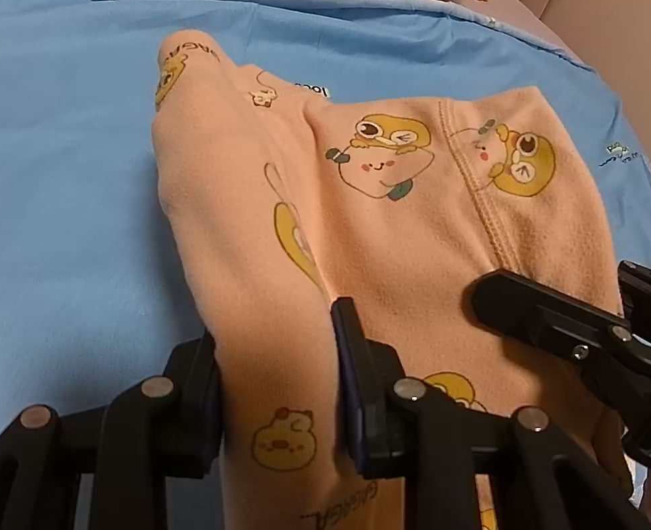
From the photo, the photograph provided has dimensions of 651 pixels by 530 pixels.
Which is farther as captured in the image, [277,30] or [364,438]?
[277,30]

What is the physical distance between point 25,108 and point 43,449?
0.23m

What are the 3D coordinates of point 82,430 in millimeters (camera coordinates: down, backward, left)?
(36, -70, 49)

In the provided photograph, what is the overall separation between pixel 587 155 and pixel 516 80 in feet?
0.53

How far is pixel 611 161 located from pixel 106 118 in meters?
0.70

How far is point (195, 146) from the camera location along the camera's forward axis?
0.12m

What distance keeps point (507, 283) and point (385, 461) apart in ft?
0.30

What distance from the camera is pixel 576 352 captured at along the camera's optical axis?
12.1 cm

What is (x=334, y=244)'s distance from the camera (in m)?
0.16

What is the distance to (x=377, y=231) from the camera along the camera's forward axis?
0.16 metres

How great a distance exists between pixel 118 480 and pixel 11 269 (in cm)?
14.8

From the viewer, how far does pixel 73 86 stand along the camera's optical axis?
0.727 ft

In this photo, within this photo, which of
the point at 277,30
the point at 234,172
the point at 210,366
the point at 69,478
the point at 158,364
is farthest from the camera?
the point at 277,30

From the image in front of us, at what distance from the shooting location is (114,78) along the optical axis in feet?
0.79

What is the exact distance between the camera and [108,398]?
14.5 cm

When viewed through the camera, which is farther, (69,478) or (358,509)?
(358,509)

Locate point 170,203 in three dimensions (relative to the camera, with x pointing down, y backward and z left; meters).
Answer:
(-0.018, -0.118, 0.047)

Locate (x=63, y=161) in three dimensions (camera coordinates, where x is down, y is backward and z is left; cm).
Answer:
(-5.4, -19.3, 14.6)

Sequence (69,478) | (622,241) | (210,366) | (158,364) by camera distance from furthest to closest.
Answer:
1. (622,241)
2. (158,364)
3. (210,366)
4. (69,478)

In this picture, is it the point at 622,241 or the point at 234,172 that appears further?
the point at 622,241

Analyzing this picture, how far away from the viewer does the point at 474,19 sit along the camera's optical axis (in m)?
0.47

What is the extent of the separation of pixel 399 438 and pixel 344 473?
2.4 cm

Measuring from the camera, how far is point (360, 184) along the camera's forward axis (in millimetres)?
168
